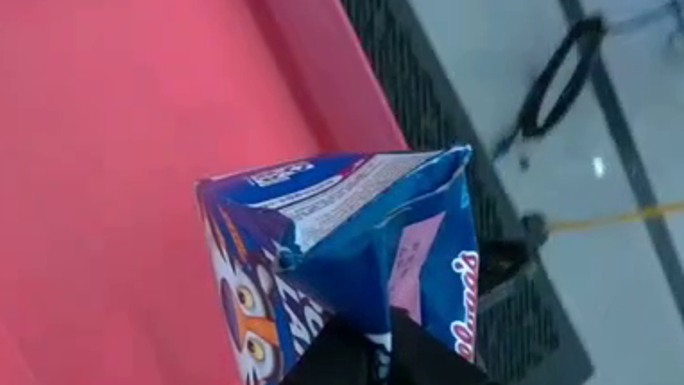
**depth of the point at [679, 129] relative to the blue carton at [348, 273], how much more**
Around 62.6 inches

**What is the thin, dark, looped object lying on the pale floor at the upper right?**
A black cable

**What's the depth of the point at [9, 242] in this frame?**
Around 9.3 inches

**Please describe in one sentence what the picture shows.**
A dark gripper is at a crumpled blue Kellogg's cereal package with a cartoon face on it, above a red surface with a raised edge, while a pale floor with cables is visible to the right.

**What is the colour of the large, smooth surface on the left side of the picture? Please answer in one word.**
Red

**What's the range from the camera to the point at [425, 271]?**
Around 4.7 inches

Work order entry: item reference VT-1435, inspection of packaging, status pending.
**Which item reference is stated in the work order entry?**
VT-1435

